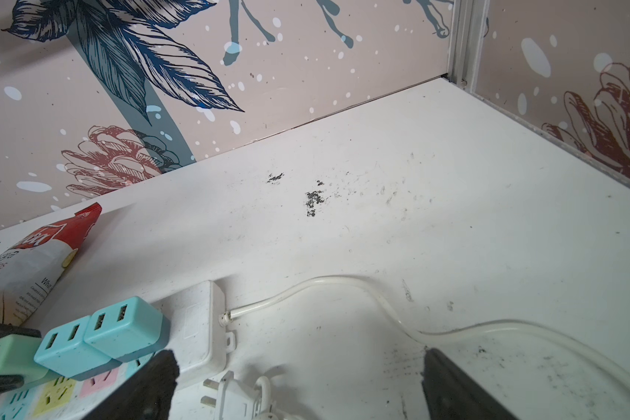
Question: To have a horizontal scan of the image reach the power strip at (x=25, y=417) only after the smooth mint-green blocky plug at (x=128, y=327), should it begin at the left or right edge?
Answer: right

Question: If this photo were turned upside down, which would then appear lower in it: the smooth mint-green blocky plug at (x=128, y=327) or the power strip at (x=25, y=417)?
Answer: the smooth mint-green blocky plug

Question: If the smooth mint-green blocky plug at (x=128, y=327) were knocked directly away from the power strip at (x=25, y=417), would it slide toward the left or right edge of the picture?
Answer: right

